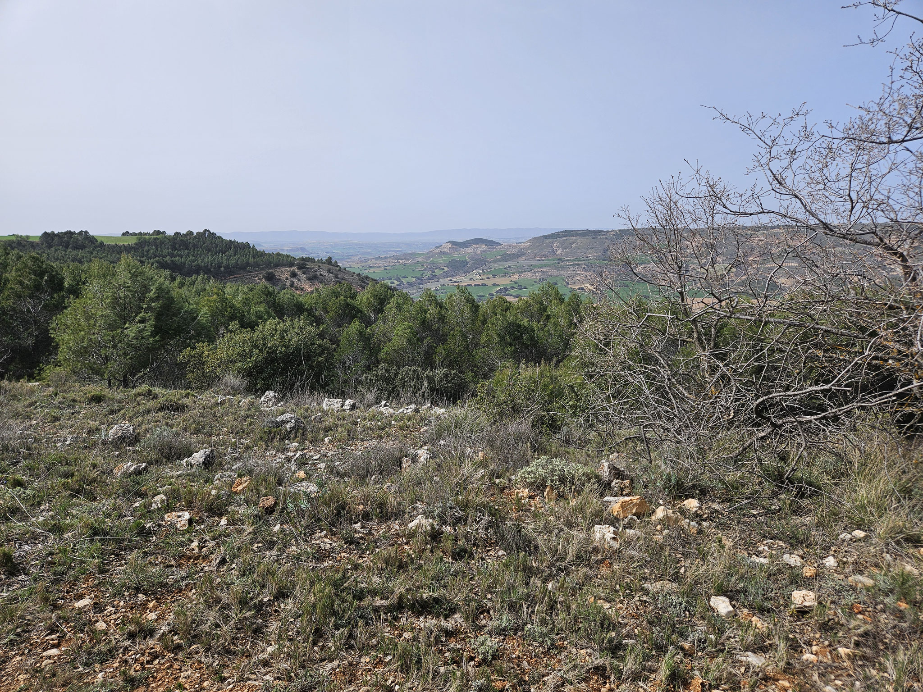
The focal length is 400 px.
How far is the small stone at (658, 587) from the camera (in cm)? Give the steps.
Opposite edges: (643, 586), (677, 586)
Real size ≈ 24.2 cm
Size in pixels = 677 - 643 = 34 px
Depth = focal length * real size / size in pixels = 400 * 24.2 / 34 = 284.7 cm
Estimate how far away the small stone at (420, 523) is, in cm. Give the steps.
Opposite edges: (407, 525), (437, 529)
Real size ≈ 27.7 cm
Size in pixels = sqrt((437 - 407)^2 + (529 - 525)^2) = 30 px
Depth = focal length * real size / size in pixels = 400 * 27.7 / 30 = 369.3 cm
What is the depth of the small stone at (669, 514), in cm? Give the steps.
Opposite edges: (652, 513), (683, 519)
Real size ≈ 28.3 cm
Size in pixels = sqrt((683 - 652)^2 + (519 - 513)^2) = 32 px
Depth = focal length * real size / size in pixels = 400 * 28.3 / 32 = 353.8 cm
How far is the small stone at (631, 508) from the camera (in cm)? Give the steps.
Opposite edges: (609, 512), (649, 506)
Real size ≈ 38.5 cm
Size in pixels = sqrt((649 - 609)^2 + (512 - 506)^2) = 40 px
Depth = focal length * real size / size in pixels = 400 * 38.5 / 40 = 385.0 cm
